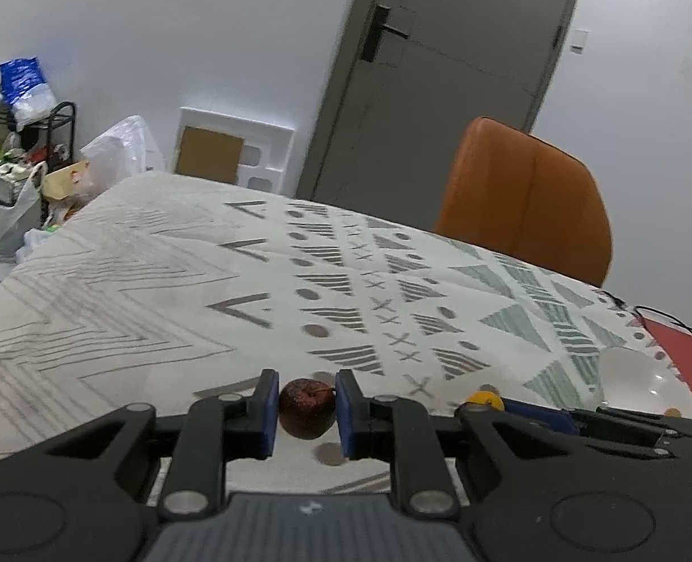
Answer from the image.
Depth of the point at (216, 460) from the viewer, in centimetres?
About 7.2 cm.
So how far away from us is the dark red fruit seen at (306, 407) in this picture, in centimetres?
About 12.9 cm.
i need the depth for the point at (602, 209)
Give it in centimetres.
About 82.1 cm.
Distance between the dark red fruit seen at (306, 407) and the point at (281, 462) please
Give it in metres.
About 0.088 m.
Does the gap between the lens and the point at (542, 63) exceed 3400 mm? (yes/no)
No.
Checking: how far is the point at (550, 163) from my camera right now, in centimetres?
About 81.5 cm.
